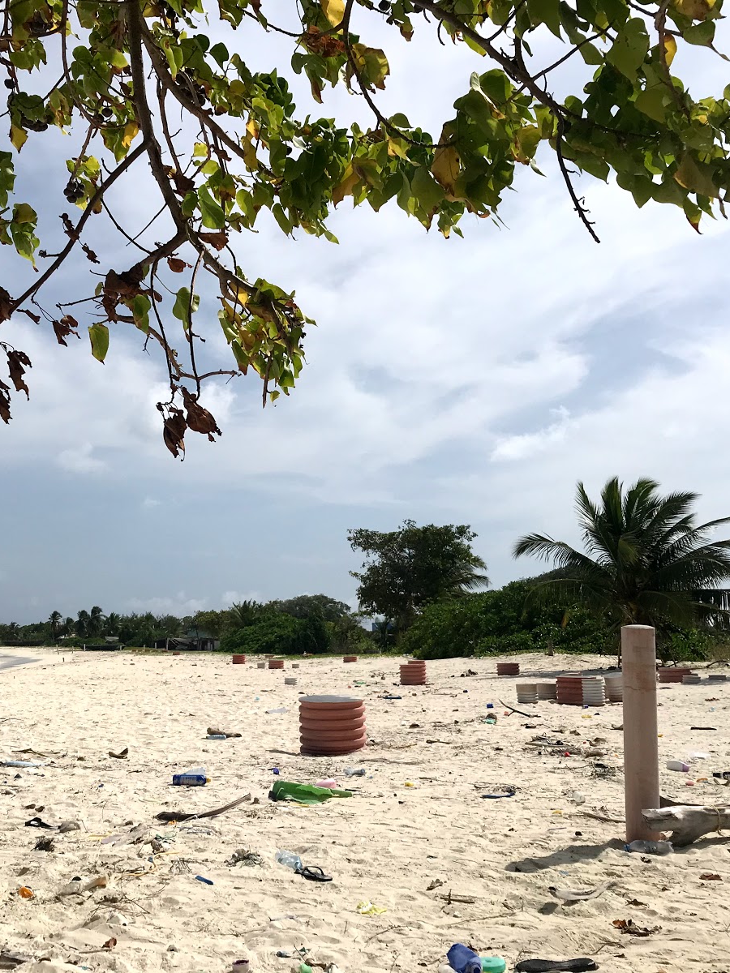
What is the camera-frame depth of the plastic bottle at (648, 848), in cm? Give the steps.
Opposite edges: (624, 847), (672, 848)
Real size across the line of sight ≈ 26.1 cm
Size in the image = √((672 - 624)² + (848 - 847)²) = 48 px
Focal length ≈ 810 px
Depth = focal length × real size / size in the image = 810 × 26.1 / 48 = 440.4 cm
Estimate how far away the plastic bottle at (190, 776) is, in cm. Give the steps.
Opposite edges: (171, 780), (208, 778)
Real size across the line of sight ≈ 31.5 cm
Size in the image = √((208 - 171)² + (780 - 778)²) = 37 px
Depth = focal length × real size / size in the image = 810 × 31.5 / 37 = 689.6 cm
